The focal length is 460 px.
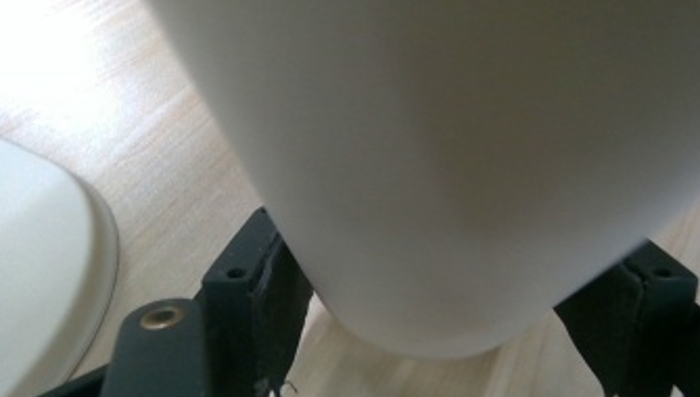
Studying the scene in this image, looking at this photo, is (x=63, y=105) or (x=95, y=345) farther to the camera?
(x=63, y=105)

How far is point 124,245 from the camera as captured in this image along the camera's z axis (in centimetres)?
14.1

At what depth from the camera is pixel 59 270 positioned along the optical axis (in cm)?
12.8

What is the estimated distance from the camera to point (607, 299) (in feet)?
0.242

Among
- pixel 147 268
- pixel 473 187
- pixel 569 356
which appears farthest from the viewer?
pixel 147 268

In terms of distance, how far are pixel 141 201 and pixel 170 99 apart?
1.90 inches

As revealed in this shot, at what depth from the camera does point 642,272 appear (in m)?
0.067

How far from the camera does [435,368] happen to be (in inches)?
4.49

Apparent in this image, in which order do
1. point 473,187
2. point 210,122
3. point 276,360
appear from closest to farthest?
point 473,187 → point 276,360 → point 210,122

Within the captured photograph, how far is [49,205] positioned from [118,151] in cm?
3.1

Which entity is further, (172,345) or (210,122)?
(210,122)

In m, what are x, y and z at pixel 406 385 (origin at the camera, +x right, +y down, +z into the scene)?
(0.014, 0.047, 0.112)

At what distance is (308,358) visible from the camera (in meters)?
0.118

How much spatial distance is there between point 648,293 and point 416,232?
0.037m

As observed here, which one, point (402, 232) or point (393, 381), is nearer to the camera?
point (402, 232)

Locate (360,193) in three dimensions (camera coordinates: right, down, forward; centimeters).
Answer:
(0.2, -0.1, 6.0)

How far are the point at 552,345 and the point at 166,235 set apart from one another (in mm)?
115

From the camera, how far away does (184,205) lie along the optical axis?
148 millimetres

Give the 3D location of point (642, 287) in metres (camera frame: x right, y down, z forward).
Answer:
(0.045, 0.014, 0.066)

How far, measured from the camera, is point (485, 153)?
2.09 inches

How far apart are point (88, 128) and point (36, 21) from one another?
77 mm

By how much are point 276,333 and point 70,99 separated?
0.496 feet

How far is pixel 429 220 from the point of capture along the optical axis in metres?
0.061
